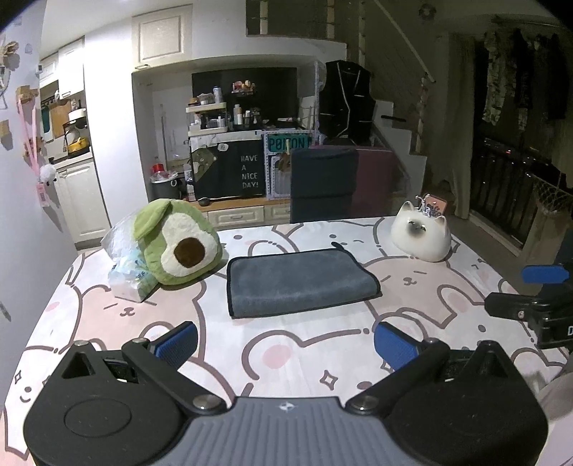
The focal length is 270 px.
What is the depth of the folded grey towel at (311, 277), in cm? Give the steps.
Physical size ≈ 30.0 cm
Edges: (226, 291), (366, 269)
Size in pixels = √((366 − 226)² + (291 − 269)²) = 142 px
Distance from the camera = focal length × physical size ÷ size in pixels = 270 × 30.0 ÷ 142 = 57.0 cm
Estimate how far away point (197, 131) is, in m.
1.90
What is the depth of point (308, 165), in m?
1.30
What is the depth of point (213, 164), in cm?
208.4
